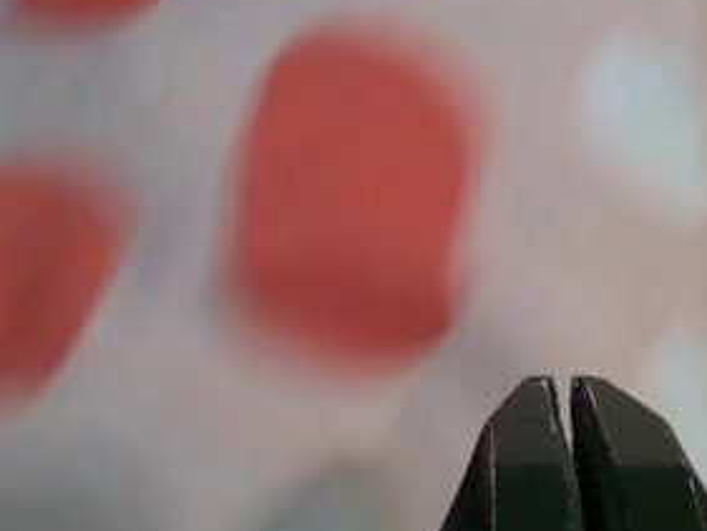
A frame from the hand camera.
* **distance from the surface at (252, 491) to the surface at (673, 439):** 8.7 cm
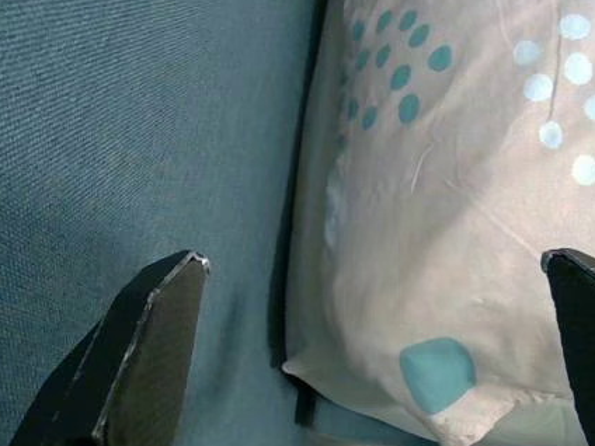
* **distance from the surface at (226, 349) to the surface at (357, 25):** 21.0 cm
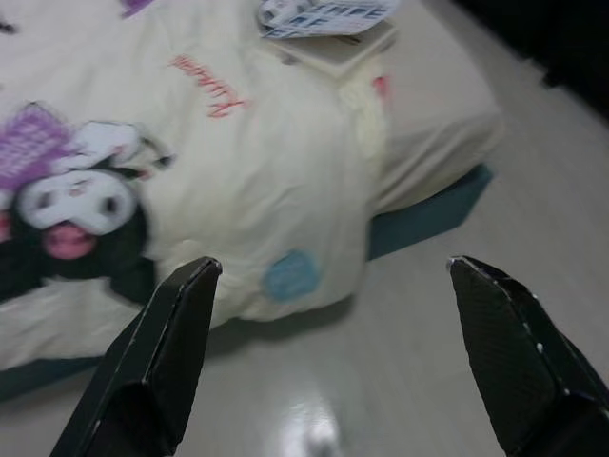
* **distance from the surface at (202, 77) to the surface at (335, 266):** 31.3 cm
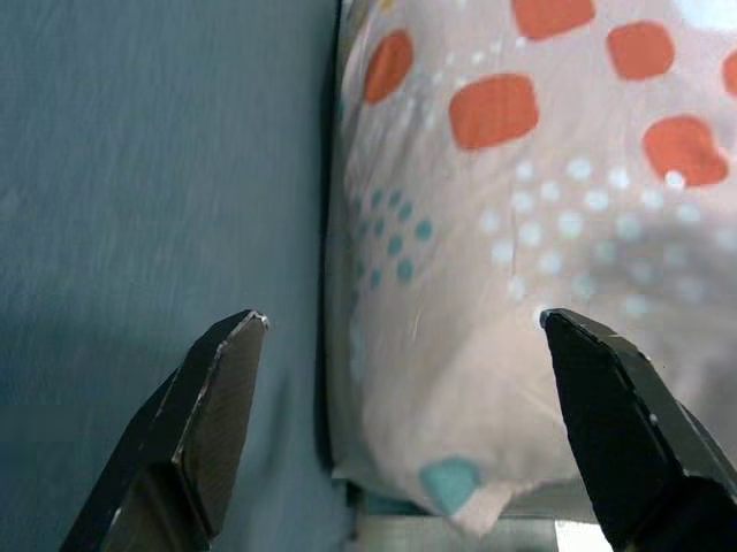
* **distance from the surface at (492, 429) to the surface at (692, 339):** 11.3 cm
